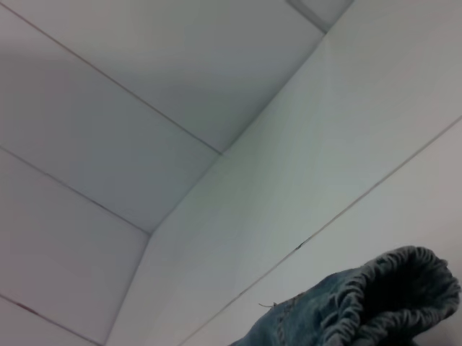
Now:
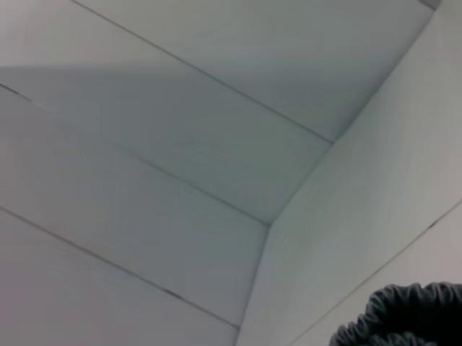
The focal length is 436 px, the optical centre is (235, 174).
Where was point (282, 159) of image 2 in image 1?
[168, 166]
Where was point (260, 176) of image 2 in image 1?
[143, 182]
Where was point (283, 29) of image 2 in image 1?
[177, 29]
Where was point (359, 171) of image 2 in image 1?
[241, 186]
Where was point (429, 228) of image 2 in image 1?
[296, 249]
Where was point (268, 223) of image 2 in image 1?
[149, 232]
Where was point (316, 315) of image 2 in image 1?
[180, 336]
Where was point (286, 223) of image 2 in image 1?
[166, 234]
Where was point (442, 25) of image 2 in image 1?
[329, 50]
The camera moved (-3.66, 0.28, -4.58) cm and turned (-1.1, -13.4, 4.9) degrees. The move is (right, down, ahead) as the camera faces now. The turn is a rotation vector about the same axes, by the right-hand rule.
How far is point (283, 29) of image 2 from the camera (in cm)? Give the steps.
Same point in image 1: (177, 29)
Lens distortion: small
With the camera's turn undone = (177, 29) rotated by (1.1, 13.4, -4.9) degrees = (267, 22)
Disparity in x = 267 - 283 = -16 px
Pixels from centre = 267 - 235 = 32 px
Depth = (focal length * move right - pixels from centre * move ahead) / disparity = (436 * (-3.66) - 32 * (-4.58)) / (-16) = (-1595.76 - (-146.56)) / (-16) = -1449.2 / (-16) = 90.6 cm
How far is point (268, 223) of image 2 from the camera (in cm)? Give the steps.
Same point in image 1: (149, 232)
Lens distortion: small
With the camera's turn undone = (149, 232) rotated by (1.1, 13.4, -4.9) degrees = (257, 225)
Disparity in x = 257 - 268 = -11 px
Pixels from centre = 257 - 235 = 22 px
Depth = (focal length * move right - pixels from centre * move ahead) / disparity = (436 * (-3.66) - 22 * (-4.58)) / (-11) = (-1595.76 - (-100.76)) / (-11) = -1495 / (-11) = 135.9 cm
